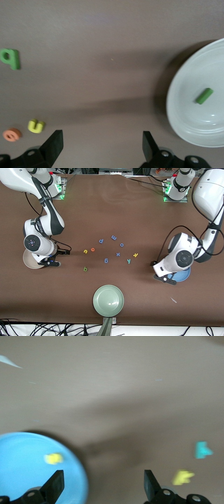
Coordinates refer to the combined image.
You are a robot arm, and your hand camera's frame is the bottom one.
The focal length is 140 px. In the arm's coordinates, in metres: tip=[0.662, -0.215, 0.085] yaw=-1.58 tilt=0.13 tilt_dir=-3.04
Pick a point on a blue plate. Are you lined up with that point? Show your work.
Blue plate: pixel (21, 476)
Where the gripper would land: (106, 443)
Offset right in the picture ~ -0.163 m
Offset up in the picture ~ -0.059 m
Picture right, in the arm's axes = (cos(yaw), sin(yaw)) = (cos(-1.58), sin(-1.58)) = (-0.009, -1.000)
Picture up, in the arm's axes = (-sin(yaw), cos(yaw)) = (1.000, -0.009)
Move = offset right * picture right + offset up * picture up = -0.163 * (-0.009, -1.000) + (-0.059) * (1.000, -0.009) = (-0.058, 0.164) m
Goal = tip + move = (0.662, -0.215) + (-0.058, 0.164) = (0.604, -0.051) m
Distance to move = sqrt((-0.058)**2 + 0.164**2) = 0.174 m
Lined up (within 0.02 m)? 0.174 >= 0.02, so no
